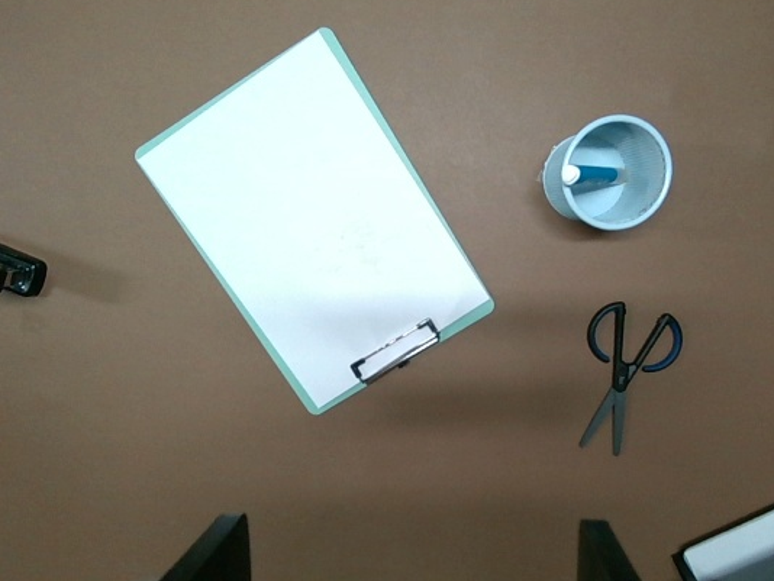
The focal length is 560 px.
> left or right to line up w/ the blue marker at (597,170)?
Right
> Tell me the distance from the viewpoint to the blue marker at (597,170). Report lengths in mm.
About 486 mm
